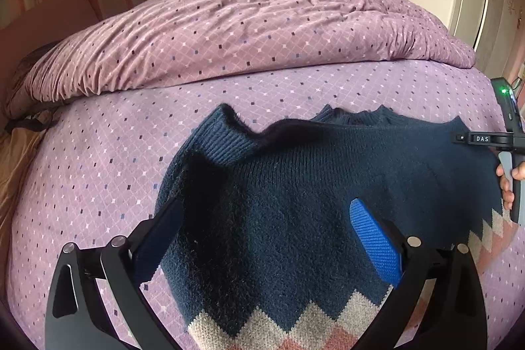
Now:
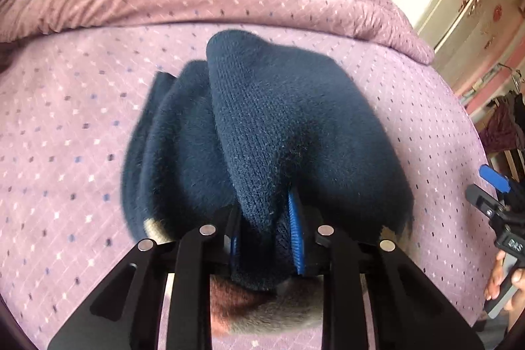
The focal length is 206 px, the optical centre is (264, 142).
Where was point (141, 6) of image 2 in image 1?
[170, 69]
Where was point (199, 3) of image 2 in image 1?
[224, 58]
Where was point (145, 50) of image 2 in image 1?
[179, 113]
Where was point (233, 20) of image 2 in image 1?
[262, 69]
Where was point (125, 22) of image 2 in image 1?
[159, 84]
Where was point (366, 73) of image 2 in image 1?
[406, 98]
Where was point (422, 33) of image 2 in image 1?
[457, 32]
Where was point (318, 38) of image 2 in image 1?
[352, 70]
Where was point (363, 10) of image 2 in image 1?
[392, 27]
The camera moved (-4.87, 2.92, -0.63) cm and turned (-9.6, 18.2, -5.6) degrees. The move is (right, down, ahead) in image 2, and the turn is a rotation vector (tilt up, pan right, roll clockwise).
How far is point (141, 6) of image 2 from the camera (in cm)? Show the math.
Same point in image 1: (170, 69)
Lens distortion: too large to triangulate
Depth ≈ 29.0 cm
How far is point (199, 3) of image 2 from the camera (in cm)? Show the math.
Same point in image 1: (224, 58)
Lens distortion: too large to triangulate
Depth ≈ 32.9 cm
